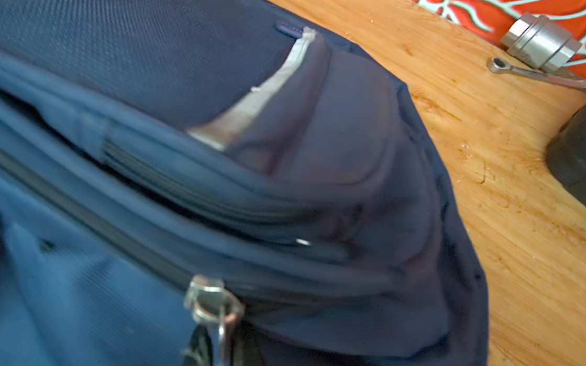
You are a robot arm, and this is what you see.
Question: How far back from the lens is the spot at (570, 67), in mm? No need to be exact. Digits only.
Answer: 494

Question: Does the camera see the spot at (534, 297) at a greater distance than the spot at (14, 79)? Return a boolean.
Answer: true

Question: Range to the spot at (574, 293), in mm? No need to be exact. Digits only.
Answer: 341

